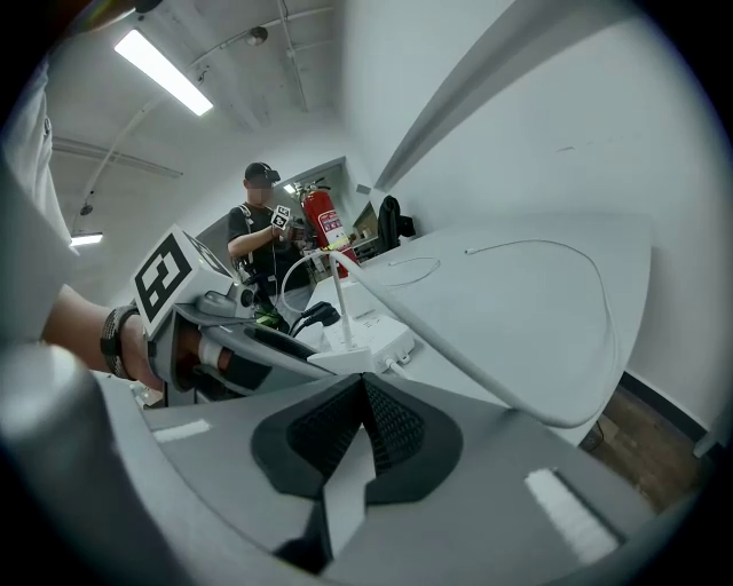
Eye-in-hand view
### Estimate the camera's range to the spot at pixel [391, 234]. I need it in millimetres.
1740

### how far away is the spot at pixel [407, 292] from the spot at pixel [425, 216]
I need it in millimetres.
1649

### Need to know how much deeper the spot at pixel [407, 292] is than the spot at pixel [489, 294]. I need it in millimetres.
138

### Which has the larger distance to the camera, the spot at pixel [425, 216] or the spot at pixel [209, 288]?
spot at pixel [425, 216]

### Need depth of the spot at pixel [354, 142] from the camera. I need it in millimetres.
2162

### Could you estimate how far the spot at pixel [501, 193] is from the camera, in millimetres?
732

